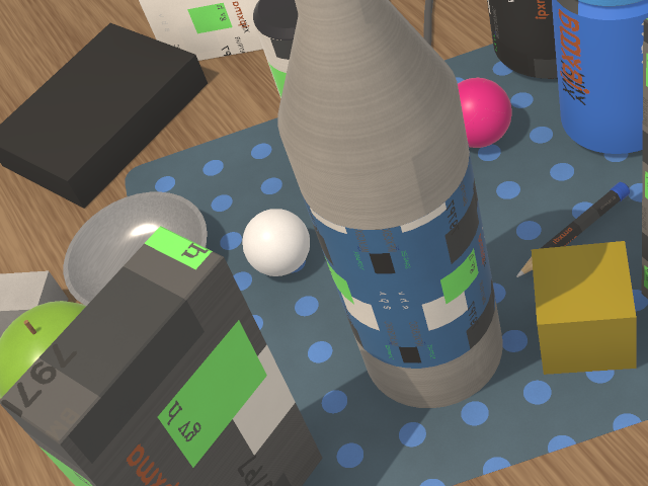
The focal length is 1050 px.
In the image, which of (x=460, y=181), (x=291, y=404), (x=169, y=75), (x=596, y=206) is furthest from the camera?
(x=169, y=75)

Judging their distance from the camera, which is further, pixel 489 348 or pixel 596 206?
pixel 596 206

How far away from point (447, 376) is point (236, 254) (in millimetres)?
177

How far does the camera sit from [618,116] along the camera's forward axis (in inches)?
23.51

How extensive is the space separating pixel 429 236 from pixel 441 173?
32mm

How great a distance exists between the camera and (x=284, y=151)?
69.5 centimetres

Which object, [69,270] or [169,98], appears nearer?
[69,270]

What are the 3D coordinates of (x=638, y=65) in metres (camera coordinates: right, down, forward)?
(0.170, -0.096, 0.567)

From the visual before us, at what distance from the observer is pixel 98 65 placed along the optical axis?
2.461 feet

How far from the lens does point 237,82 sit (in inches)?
29.50

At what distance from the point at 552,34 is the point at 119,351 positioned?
37.0 centimetres

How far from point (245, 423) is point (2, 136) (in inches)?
13.78

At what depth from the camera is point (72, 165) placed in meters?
0.689

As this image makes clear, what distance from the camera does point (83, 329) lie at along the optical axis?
1.336 feet

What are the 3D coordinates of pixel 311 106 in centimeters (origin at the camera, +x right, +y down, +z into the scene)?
(-0.5, -5.3, 40.5)

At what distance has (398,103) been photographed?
15.72 inches

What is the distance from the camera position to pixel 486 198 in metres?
0.630
